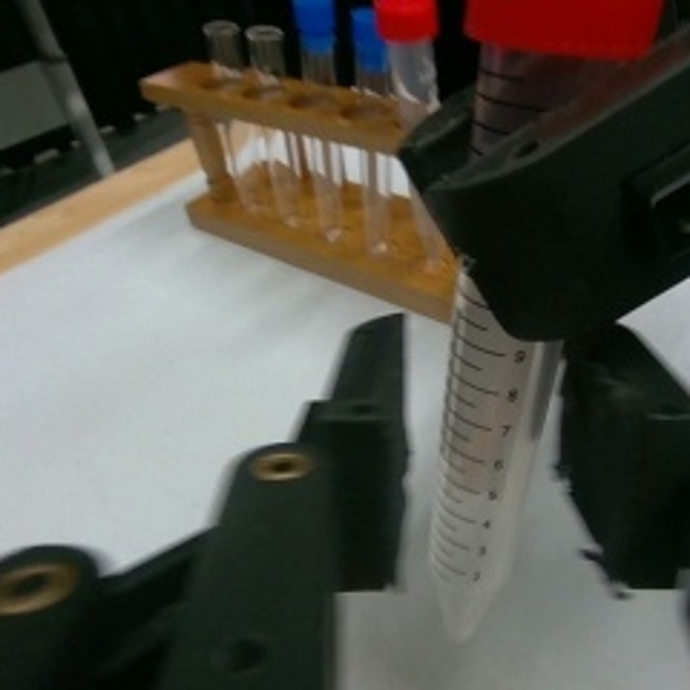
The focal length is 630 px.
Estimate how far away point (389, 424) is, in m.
0.079
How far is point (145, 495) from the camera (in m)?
0.229
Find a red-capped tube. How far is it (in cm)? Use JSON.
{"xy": [605, 30], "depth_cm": 7.0}
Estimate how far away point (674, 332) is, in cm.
27.5
